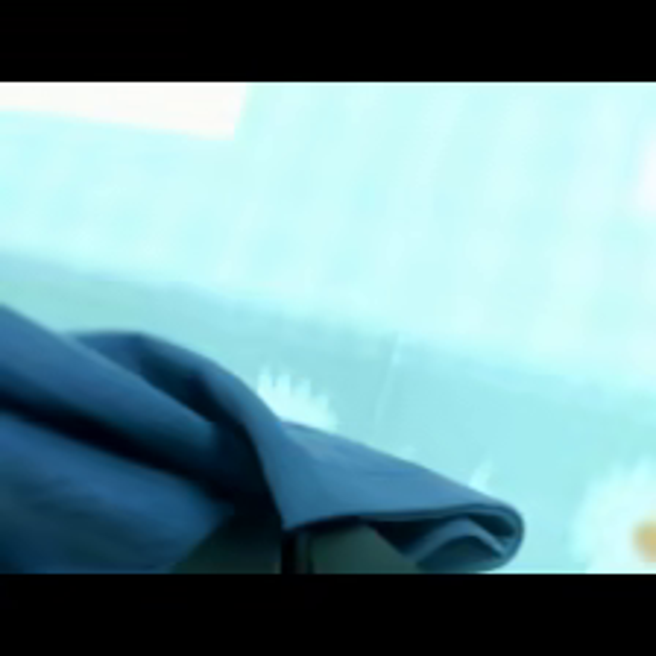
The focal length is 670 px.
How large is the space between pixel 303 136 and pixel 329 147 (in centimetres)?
2.7

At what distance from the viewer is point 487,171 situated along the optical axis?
0.61m

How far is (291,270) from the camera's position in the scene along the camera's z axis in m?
0.60

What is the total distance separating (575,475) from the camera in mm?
513

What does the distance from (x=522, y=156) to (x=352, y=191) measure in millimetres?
156

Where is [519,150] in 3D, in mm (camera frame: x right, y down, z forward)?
(214, -195, 614)

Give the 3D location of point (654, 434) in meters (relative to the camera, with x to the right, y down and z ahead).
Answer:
(0.281, 0.053, 0.513)

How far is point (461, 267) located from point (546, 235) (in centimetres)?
7.8

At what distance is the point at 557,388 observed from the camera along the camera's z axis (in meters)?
0.54

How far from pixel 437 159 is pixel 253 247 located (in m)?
0.19

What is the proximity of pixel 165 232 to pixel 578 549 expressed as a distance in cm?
43.5

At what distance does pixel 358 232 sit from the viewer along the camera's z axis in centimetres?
61.0

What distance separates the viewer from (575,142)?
1.996 feet

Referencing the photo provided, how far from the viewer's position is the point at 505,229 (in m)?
0.59

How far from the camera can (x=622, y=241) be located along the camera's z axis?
57.2 centimetres

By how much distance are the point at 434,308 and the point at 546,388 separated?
0.11 meters

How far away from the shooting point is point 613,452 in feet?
1.69

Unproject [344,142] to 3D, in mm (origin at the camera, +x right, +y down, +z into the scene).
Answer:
(56, -211, 635)
